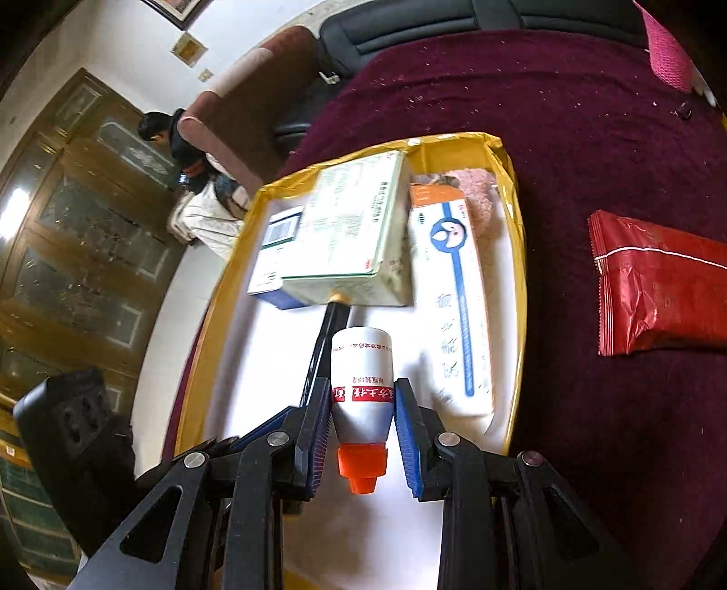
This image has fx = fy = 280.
> What's the front-to-back distance from the spot at pixel (x=400, y=122) to the spot at pixel (x=181, y=154), relative to the camera?
Roughly 75.5cm.
> What's the front-to-back distance from the spot at pixel (x=489, y=405) to the spot at pixel (x=170, y=393), relative to the camera?
Roughly 155.7cm.
> What's the front-to-back distance from the spot at pixel (x=232, y=193) to the spot at pixel (x=205, y=288), relative to the camera?
Roughly 52.6cm.
> Find the distance between the spot at pixel (x=380, y=239) and the camera.
14.2cm, roughly.
> What distance separates the spot at pixel (x=232, y=193) from the spot at pixel (x=181, y=154)?
About 38.5cm, straight-line.
> Please determine how far apart the spot at pixel (x=170, y=393) and the spot at pixel (x=205, y=288) are.
I'd say 84.4cm.
